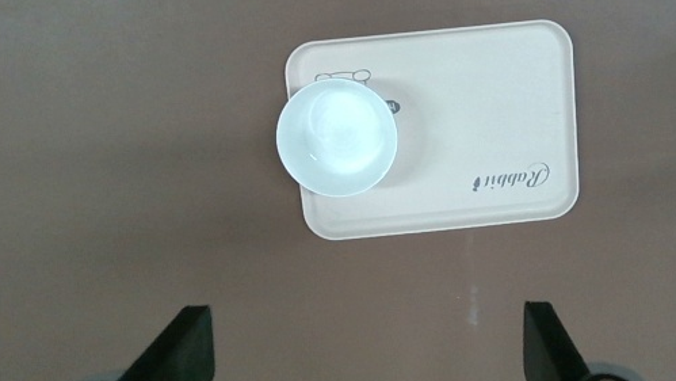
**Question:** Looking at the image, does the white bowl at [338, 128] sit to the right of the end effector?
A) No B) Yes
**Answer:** A) No

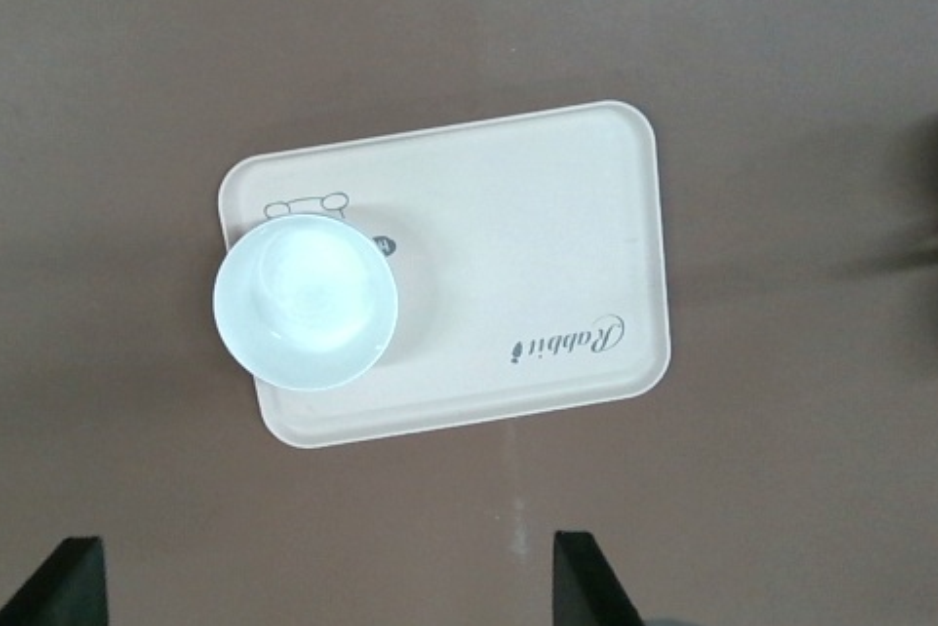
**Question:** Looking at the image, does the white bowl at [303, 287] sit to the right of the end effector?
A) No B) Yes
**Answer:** A) No

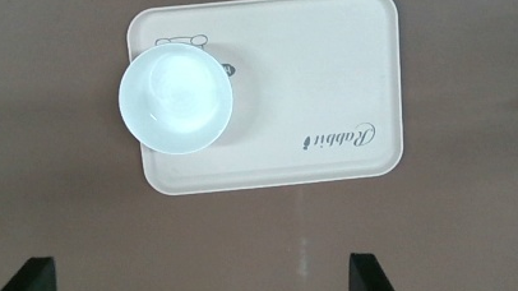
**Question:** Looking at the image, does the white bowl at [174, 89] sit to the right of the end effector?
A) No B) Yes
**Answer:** A) No

